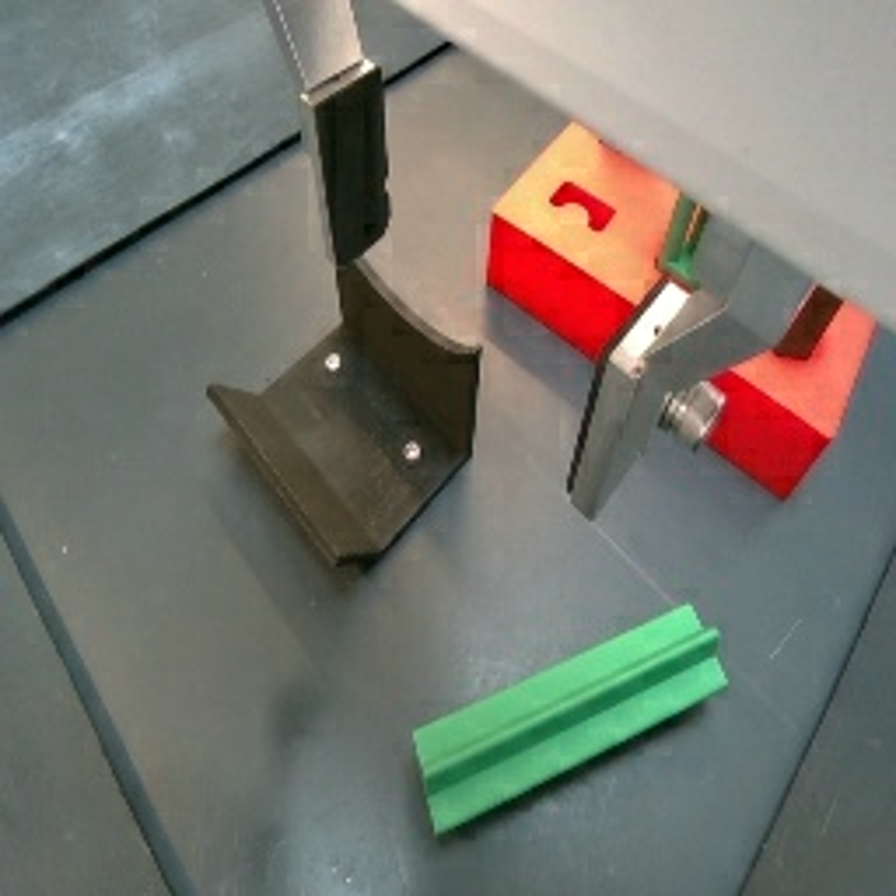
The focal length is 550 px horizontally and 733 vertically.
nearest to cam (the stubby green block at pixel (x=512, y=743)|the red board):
stubby green block
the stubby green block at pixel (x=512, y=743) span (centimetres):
15
